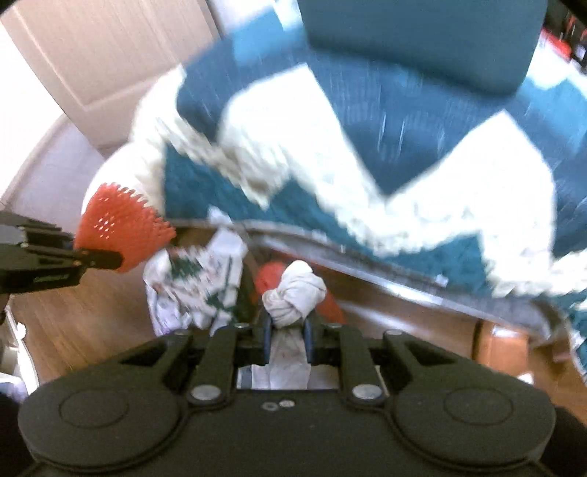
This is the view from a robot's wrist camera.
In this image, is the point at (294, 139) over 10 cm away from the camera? yep
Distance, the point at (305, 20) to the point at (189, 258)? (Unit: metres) 0.466 m
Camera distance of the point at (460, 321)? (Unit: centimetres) 41.9 cm
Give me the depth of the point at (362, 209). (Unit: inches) 8.1 in
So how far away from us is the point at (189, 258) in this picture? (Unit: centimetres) 52.6 cm
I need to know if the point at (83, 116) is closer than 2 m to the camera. yep
